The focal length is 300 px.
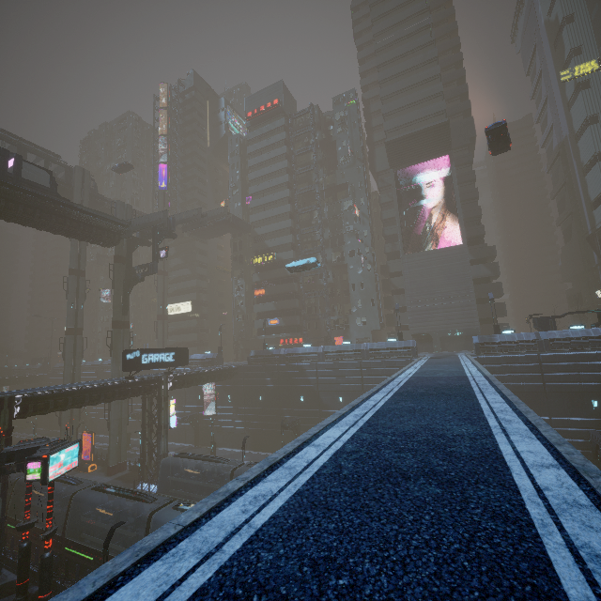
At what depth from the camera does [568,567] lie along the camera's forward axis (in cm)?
256

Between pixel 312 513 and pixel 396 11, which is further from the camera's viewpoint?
pixel 396 11

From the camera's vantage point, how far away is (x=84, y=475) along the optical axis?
37781mm

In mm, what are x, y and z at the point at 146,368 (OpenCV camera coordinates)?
(-15049, 6673, 29453)

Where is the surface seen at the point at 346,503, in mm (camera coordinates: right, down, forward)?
(580, 2590, 3828)

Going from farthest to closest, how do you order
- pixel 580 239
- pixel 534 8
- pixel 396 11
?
pixel 534 8 → pixel 580 239 → pixel 396 11

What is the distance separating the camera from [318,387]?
129 ft

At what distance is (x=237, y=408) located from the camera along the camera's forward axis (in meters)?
44.7

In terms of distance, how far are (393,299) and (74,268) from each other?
166 feet

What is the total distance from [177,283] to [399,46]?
6285 cm

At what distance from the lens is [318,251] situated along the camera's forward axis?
53500mm

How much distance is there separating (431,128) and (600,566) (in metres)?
53.3

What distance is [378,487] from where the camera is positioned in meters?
4.19

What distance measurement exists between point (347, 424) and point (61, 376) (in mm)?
80405

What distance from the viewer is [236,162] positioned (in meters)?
65.1

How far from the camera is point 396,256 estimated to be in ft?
168

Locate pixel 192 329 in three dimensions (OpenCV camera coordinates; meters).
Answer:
(-24.50, 6.47, 67.88)

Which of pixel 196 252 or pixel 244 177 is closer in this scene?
pixel 244 177

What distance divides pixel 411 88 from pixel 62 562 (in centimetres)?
6671

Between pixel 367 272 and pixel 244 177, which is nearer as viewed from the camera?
pixel 367 272

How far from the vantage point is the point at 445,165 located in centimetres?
6122

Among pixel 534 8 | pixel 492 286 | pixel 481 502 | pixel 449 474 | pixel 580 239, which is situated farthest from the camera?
pixel 534 8

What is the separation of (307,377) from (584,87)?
61.4 meters
